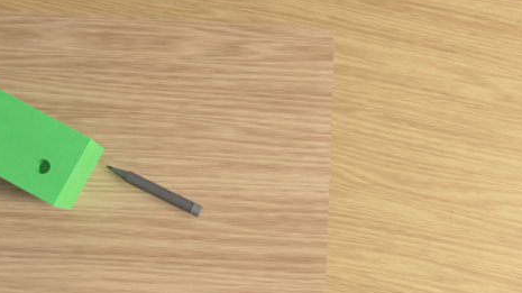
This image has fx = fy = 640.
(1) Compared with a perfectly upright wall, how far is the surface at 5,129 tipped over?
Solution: 90 degrees
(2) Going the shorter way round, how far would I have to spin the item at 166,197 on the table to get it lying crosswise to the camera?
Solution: 26 degrees
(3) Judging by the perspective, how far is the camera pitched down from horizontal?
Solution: 81 degrees
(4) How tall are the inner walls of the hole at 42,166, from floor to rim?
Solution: 1.3 cm
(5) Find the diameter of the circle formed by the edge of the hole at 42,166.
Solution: 1.5 cm
